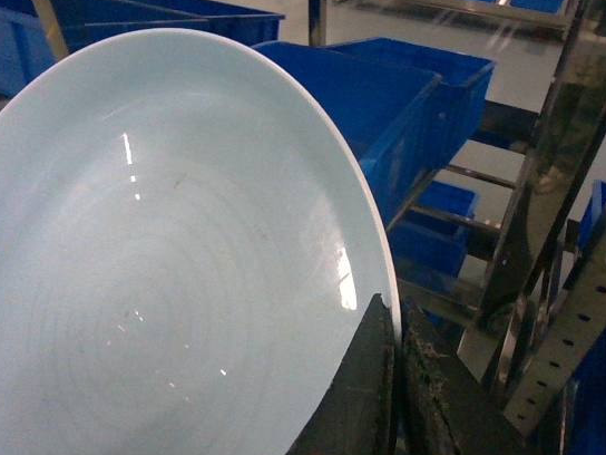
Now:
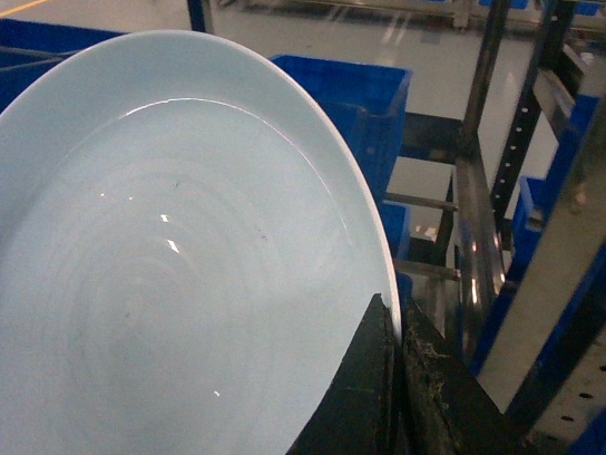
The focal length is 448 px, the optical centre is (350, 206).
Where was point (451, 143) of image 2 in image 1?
[526, 134]
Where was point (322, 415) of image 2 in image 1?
on the gripper
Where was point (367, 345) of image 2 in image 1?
on the gripper
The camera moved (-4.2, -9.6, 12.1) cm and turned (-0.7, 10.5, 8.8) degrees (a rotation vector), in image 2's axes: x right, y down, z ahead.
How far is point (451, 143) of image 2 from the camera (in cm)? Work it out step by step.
In image 1: (526, 134)
Lens distortion: small
Corrected for the turn = (526, 134) rotated by (0.7, -10.5, -8.8) degrees = (425, 113)
Shift in y = 113 - 143 = -30 px
Pixels from centre = 113 - 206 = -93 px
Depth = (focal length × move down - pixels from centre × move ahead) / shift = (448 × (-9.6) - (-93) × 12.1) / (-30) = (-4300.8 - (-1125.3)) / (-30) = -3175.5 / (-30) = 105.8 cm
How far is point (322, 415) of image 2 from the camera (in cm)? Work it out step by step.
In image 1: it moves with the camera, so can't triangulate
Depth by eye ≈ 6.6 cm
